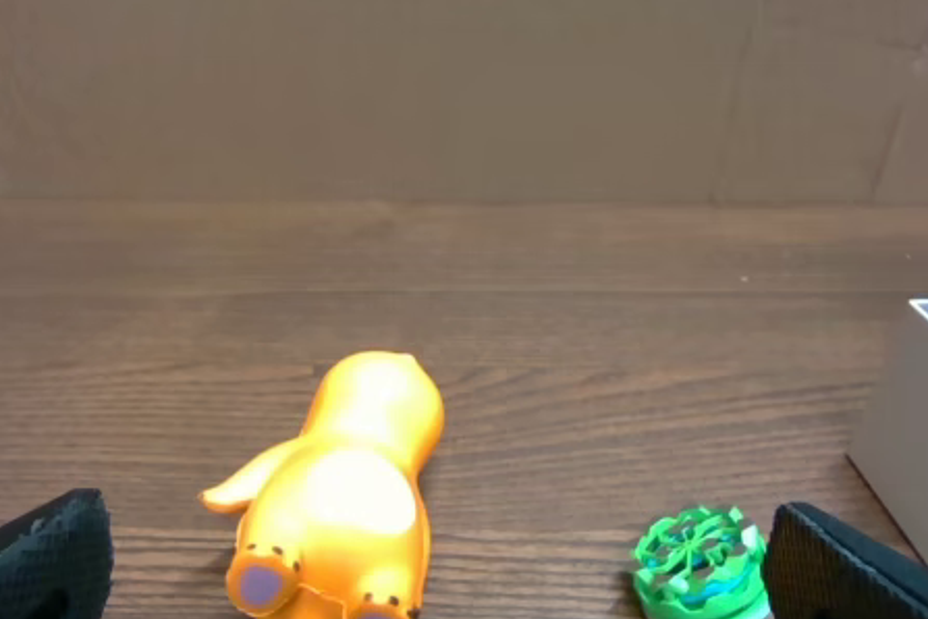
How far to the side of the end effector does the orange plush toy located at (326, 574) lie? left 3.6 centimeters
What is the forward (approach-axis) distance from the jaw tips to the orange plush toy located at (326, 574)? approximately 7.8 centimeters
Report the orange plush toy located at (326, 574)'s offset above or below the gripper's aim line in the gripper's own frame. down 10.0 centimeters
